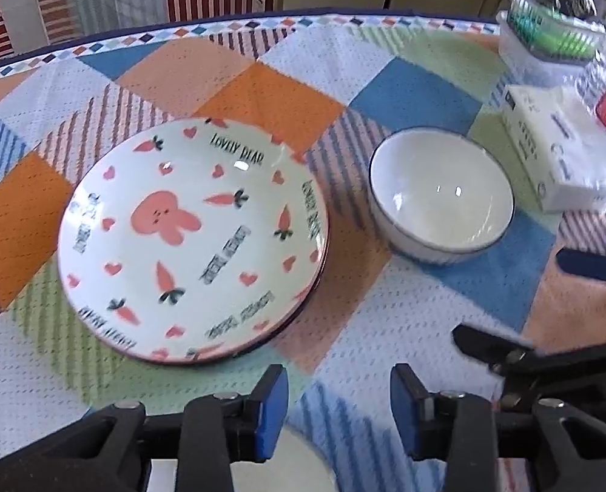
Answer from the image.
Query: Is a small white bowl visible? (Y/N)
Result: Y
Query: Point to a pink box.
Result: I can't find the pink box in this picture.
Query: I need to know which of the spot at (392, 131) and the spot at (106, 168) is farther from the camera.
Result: the spot at (392, 131)
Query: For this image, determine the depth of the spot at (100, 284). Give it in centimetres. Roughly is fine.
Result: 30 centimeters
